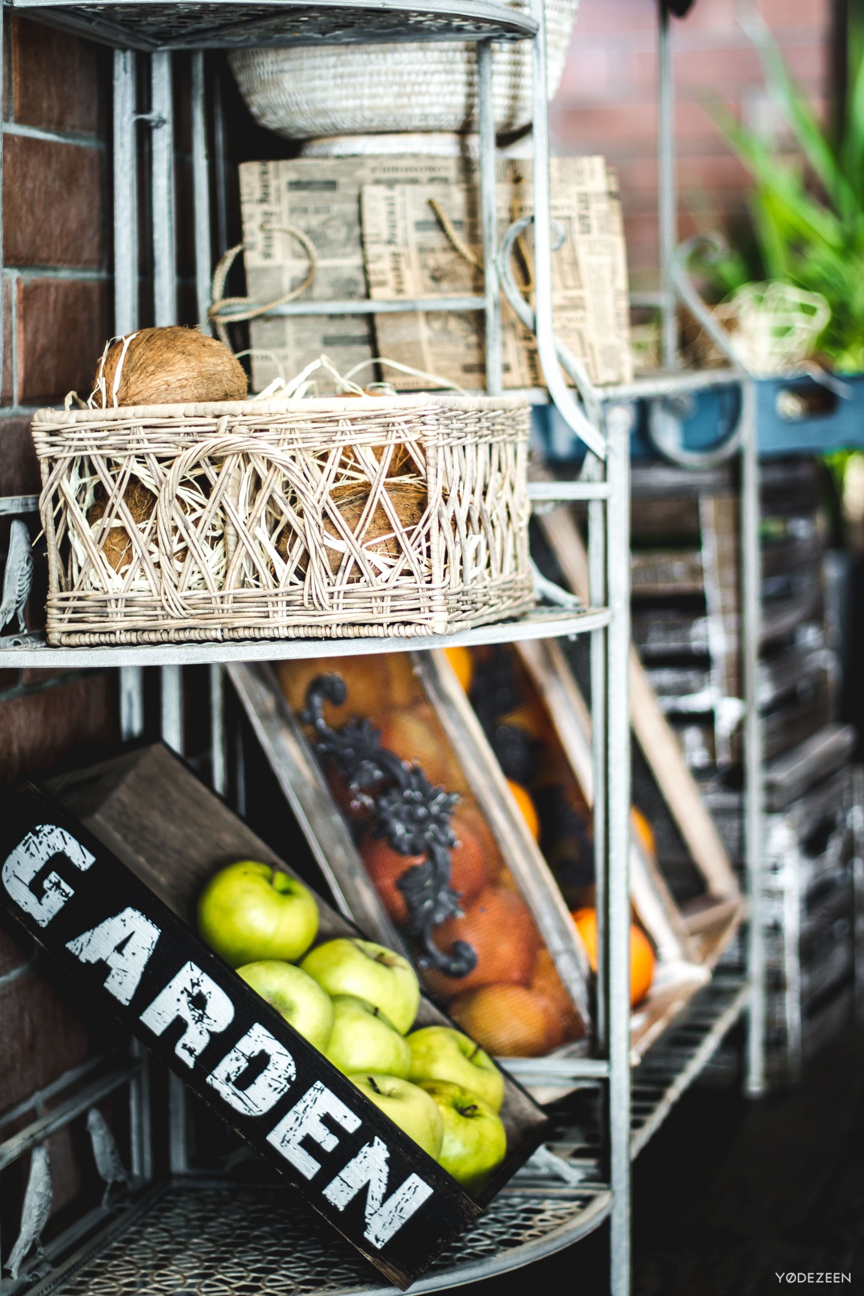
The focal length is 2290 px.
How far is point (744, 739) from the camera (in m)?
2.126
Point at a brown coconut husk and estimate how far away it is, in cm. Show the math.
Location: (169, 369)
Edge pixels: (96, 372), (242, 367)
Size in pixels = √((242 − 96)² + (372 − 367)²) = 146 px
Actual size ≈ 9.3 cm
Distance from the camera = focal length × actual size ÷ size in pixels = 2290 × 9.3 ÷ 146 = 145.9 cm
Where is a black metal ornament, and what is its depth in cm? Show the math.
Location: (398, 819)
Edge pixels: (326, 676), (474, 967)
Size in pixels = √((474 − 326)² + (967 − 676)²) = 326 px
Actual size ≈ 24.4 cm
Distance from the camera = focal length × actual size ÷ size in pixels = 2290 × 24.4 ÷ 326 = 171.4 cm
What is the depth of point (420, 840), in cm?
171.3
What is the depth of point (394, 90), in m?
1.655
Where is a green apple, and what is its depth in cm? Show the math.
Location: (257, 914)
Edge pixels: (199, 902), (317, 926)
Size in pixels = √((317 − 199)² + (926 − 902)²) = 120 px
Actual size ≈ 8.3 cm
Distance from the camera = focal length × actual size ÷ size in pixels = 2290 × 8.3 ÷ 120 = 158.4 cm
